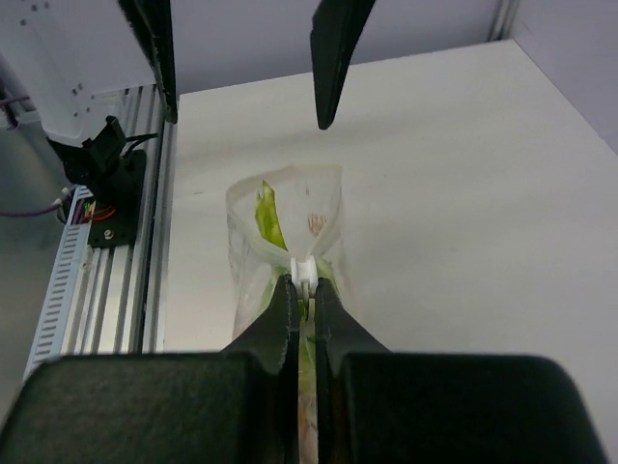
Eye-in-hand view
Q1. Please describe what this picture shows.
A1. Dark gripper fingers hold a translucent bag with something green inside over a plain white surface, with another pair of dark pointed tips above and metal rails and cables to the left.

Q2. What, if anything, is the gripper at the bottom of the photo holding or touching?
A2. A translucent bag

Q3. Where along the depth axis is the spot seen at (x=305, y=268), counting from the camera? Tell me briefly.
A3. About 13.8 centimetres.

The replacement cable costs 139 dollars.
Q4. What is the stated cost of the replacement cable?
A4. The replacement cable costs 139 dollars.

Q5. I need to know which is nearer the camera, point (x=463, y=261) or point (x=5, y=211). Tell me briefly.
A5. Should be point (x=463, y=261).

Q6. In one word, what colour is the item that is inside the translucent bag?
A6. Green

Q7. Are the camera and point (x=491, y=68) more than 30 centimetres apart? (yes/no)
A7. Yes

